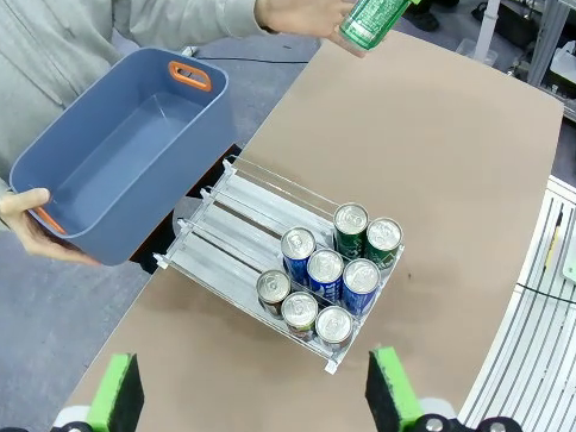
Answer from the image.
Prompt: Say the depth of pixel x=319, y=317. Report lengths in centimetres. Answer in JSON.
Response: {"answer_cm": 58.1}

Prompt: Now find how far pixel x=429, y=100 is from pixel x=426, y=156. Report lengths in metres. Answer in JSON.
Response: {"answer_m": 0.148}

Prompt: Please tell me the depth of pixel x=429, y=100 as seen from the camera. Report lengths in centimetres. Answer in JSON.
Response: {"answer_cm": 87.7}

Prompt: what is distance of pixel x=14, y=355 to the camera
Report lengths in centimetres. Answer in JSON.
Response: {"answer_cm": 159.9}

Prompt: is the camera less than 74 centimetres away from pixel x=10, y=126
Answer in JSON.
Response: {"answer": true}

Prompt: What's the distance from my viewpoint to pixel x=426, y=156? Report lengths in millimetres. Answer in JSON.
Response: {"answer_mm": 818}

